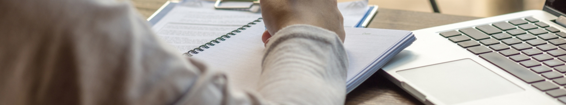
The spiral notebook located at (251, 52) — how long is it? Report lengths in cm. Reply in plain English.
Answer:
I make the spiral notebook located at (251, 52) about 28 cm.
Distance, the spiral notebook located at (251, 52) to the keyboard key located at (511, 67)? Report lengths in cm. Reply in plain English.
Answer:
That's roughly 30 cm.
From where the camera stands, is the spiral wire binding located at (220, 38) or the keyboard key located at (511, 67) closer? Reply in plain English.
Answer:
That's the keyboard key.
